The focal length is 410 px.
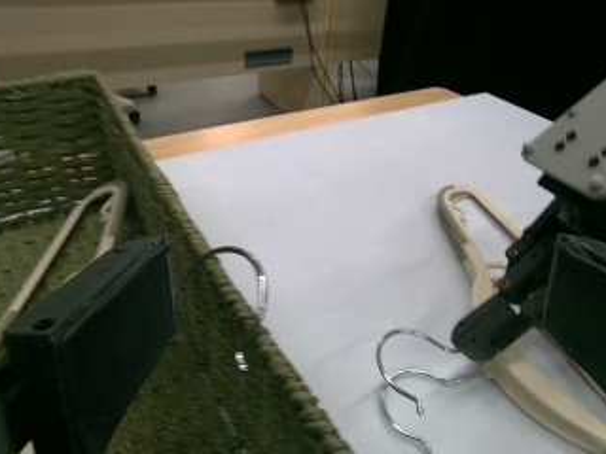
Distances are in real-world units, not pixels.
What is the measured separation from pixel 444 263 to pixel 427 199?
0.328 ft

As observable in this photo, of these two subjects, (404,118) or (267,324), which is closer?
(267,324)

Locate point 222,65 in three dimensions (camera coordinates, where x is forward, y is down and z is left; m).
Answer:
(1.510, -0.593, 0.293)

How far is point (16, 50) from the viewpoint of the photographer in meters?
1.18

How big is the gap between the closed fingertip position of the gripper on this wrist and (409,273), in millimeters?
244

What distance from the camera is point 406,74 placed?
1.51 m

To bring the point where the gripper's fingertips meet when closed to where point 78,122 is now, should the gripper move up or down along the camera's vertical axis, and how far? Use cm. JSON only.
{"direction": "up", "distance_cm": 9.3}

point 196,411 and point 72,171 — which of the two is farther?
point 72,171

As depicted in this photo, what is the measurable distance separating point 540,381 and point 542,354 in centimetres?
3.8

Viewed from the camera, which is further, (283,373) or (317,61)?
(317,61)

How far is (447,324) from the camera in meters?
0.30

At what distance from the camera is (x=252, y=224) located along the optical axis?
0.38m

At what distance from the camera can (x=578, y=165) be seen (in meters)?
0.19

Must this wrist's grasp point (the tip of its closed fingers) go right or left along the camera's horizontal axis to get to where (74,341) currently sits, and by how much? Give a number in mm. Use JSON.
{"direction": "left", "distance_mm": 46}

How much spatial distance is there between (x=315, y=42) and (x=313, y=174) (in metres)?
1.36

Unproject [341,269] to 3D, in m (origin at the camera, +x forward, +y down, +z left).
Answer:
(0.342, 0.035, -0.033)

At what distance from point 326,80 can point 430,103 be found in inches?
44.52

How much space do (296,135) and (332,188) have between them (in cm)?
13.0

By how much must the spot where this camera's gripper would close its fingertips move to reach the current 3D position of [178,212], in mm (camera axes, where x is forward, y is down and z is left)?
(76, -14, 70)

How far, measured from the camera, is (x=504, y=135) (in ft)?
1.90

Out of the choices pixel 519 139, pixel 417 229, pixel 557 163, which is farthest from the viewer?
pixel 519 139

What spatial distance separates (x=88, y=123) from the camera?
0.34 metres

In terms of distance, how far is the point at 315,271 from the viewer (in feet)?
1.11

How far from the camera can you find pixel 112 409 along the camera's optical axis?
7.1 centimetres

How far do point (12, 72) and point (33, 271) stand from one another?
3.954ft

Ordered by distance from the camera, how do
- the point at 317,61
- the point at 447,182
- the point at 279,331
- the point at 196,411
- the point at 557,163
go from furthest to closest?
the point at 317,61 → the point at 447,182 → the point at 279,331 → the point at 196,411 → the point at 557,163

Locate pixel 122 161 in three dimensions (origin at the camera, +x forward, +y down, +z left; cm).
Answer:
(30.5, -4.8, 13.2)
